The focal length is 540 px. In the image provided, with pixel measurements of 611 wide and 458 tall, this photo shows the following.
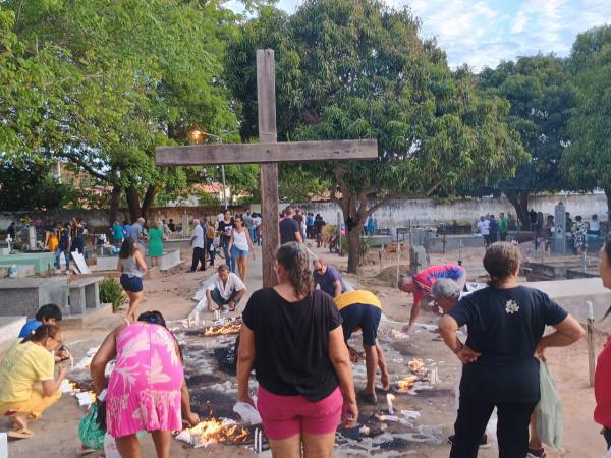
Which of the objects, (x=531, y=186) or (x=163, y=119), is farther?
(x=531, y=186)

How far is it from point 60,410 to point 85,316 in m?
3.92

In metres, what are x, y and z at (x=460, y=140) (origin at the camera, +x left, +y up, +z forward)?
(-3.70, 2.10, 12.76)

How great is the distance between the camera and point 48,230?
23.6 m

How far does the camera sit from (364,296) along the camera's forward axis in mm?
5082

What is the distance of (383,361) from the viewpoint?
5535mm

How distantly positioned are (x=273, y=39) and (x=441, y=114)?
14.9ft

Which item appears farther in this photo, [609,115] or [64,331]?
[609,115]

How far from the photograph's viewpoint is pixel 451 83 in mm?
13367

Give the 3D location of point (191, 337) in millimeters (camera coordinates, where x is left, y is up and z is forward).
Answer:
(1691, -1616, 7984)

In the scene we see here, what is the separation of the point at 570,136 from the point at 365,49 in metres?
15.8

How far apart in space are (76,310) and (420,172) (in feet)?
26.2

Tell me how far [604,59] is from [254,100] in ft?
54.1

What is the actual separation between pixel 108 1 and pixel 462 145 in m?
8.54

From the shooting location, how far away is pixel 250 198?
37500 mm

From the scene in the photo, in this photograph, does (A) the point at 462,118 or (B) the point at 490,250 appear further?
(A) the point at 462,118

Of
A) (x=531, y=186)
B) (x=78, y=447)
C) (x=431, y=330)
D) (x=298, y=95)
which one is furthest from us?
(x=531, y=186)

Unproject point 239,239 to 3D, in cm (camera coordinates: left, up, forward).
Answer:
(144, -23, 1173)

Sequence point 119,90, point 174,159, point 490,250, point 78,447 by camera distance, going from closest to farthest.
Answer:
1. point 490,250
2. point 78,447
3. point 174,159
4. point 119,90

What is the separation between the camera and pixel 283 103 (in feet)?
42.8

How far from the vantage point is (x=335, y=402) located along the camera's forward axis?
9.81 ft

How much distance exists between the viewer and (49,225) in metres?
25.9

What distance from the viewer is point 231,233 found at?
38.8 feet
